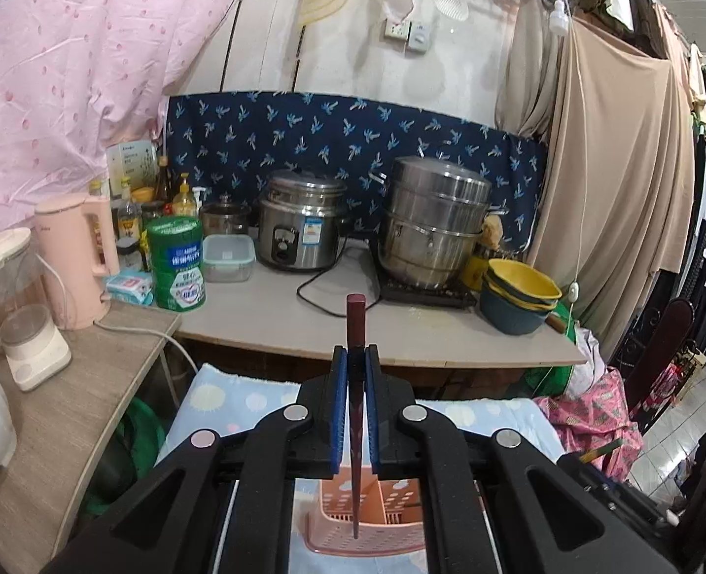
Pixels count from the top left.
Please tell me the depth of the green tin at (x=177, y=265) as seen from the camera. Reply in plain English.
I'd say 53.0 centimeters.
Please tell me the depth of the rice cooker at (x=300, y=225) as seen from the camera. Reply in plain English.
I'd say 76.0 centimeters.
Please tell me the depth of the counter at (x=275, y=309) as seen from the camera. Reply in plain English.
I'd say 67.1 centimeters.
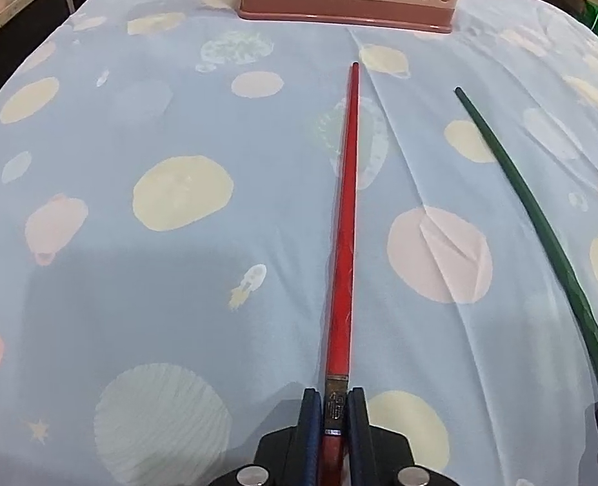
Please tell me the depth of the red chopstick at (x=346, y=238) as seen from the camera. Reply in plain English.
I'd say 15.6 centimeters.
Please tell me the depth of the blue patterned tablecloth at (x=73, y=278) as seen from the camera. Reply in plain English.
I'd say 14.6 centimeters.
Please tell me the depth of pixel (x=82, y=399) as seen from the camera. Reply in plain English.
I'd say 11.8 centimeters.
